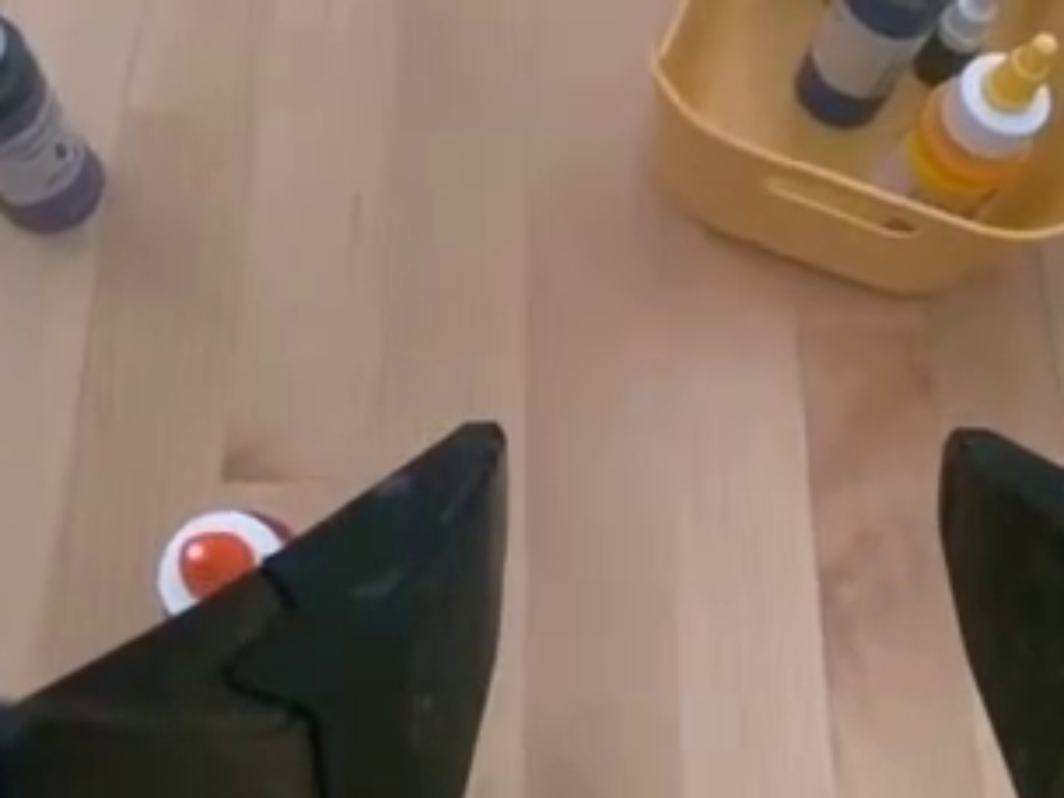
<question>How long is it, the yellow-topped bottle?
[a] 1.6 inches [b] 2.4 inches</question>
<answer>[b] 2.4 inches</answer>
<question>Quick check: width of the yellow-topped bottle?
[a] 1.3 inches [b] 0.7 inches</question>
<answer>[a] 1.3 inches</answer>
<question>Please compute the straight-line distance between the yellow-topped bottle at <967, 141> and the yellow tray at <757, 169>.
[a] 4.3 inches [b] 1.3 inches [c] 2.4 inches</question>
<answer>[c] 2.4 inches</answer>
